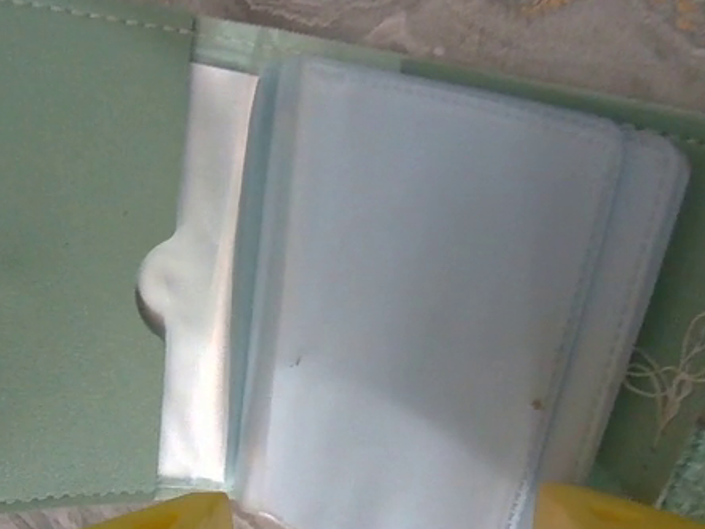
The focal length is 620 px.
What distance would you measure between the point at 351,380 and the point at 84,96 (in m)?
0.070

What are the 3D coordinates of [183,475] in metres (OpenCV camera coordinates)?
(-0.039, 0.049, 0.142)

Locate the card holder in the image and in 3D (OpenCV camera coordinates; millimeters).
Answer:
[27,235], at (-60, -5, 117)

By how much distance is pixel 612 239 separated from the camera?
3.18 inches

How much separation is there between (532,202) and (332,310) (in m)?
0.041

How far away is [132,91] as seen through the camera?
11.7 centimetres

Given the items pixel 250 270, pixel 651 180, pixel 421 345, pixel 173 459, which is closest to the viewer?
pixel 651 180

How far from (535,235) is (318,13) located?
5.8 centimetres

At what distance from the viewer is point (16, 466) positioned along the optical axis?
131mm

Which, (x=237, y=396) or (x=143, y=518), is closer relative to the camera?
(x=143, y=518)

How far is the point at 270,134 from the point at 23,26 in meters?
0.044

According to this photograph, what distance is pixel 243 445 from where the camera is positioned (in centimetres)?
13.0

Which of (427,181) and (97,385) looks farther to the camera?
(97,385)

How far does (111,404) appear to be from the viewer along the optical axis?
0.133 meters

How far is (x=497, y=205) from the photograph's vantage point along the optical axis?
0.089 meters

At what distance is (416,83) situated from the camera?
0.096 metres

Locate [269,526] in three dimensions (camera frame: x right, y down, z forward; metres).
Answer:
(-0.020, 0.063, 0.148)

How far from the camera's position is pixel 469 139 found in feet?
0.297
